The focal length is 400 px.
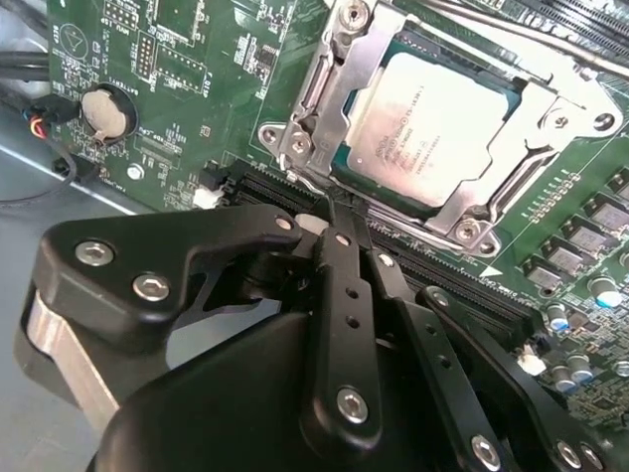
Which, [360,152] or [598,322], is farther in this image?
[598,322]

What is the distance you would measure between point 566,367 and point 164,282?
0.590ft

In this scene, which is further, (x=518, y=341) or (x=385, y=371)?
(x=518, y=341)

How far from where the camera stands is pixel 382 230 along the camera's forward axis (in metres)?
0.162

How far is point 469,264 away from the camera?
0.524ft

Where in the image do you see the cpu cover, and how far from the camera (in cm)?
(539, 152), 12.4 cm

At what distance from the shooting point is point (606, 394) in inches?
7.03

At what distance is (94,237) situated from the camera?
7.2cm

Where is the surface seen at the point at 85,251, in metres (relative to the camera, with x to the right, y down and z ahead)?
(-0.040, 0.003, 0.069)

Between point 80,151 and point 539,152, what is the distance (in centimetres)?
18.8

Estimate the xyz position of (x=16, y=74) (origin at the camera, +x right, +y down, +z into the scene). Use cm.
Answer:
(-13.5, -7.3, 17.5)

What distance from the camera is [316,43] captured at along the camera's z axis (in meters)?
0.128

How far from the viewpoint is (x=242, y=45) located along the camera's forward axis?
0.134 m

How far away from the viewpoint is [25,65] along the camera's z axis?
0.172m

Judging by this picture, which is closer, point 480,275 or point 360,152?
point 360,152

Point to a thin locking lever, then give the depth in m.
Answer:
[513,26], 0.110 m

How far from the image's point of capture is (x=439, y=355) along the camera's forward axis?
0.085 m

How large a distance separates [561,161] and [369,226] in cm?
7.1

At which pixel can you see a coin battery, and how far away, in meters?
[104,111], 0.157 meters
